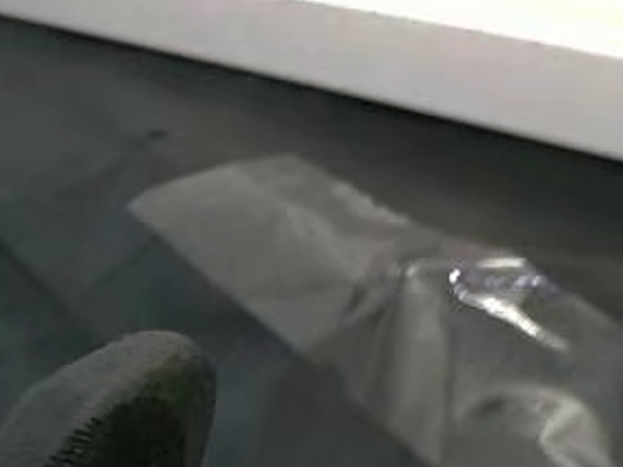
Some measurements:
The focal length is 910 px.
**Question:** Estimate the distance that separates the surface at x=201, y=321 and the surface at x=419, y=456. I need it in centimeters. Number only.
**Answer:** 7.1

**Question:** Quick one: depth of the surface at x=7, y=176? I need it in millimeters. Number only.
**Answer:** 305

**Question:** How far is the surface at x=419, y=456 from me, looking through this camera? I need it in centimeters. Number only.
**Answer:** 18.2

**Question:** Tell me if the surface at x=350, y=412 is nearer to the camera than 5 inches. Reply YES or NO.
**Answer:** NO

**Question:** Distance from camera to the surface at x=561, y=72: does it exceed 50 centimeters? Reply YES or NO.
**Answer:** NO

